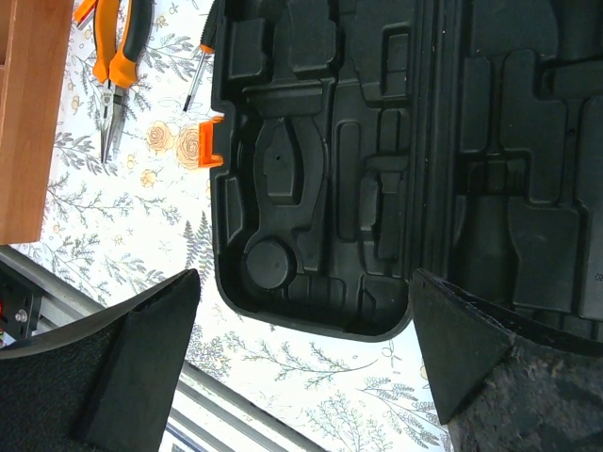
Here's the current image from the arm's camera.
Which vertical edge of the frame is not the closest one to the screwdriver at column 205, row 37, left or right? Right
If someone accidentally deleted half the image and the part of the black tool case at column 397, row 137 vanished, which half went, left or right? Right
